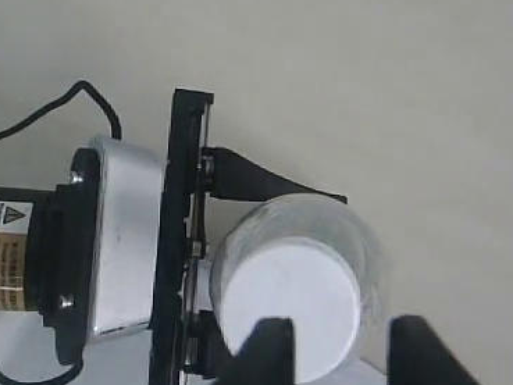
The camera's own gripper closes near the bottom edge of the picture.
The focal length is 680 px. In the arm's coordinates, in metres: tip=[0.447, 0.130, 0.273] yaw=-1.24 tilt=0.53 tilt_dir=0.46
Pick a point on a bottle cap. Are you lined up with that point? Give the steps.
Bottle cap: at (291, 302)
Going straight down, the gripper lands at: (355, 348)
Gap right in the picture ≈ -0.017 m
Gap up in the picture ≈ 0.012 m
Picture right, in the arm's axes = (cos(yaw), sin(yaw)) = (cos(-1.24), sin(-1.24)) = (0.325, -0.946)
Picture up, in the arm's axes = (-sin(yaw), cos(yaw)) = (0.946, 0.325)
Move = gap right * picture right + gap up * picture up = -0.017 * (0.325, -0.946) + 0.012 * (0.946, 0.325) = (0.006, 0.020) m
Goal = tip + move = (0.447, 0.130) + (0.006, 0.020) = (0.453, 0.150) m
Length of the move = sqrt(0.006^2 + 0.020^2) = 0.021 m
Lined up (within 0.02 m)? 0.021 >= 0.02, so no
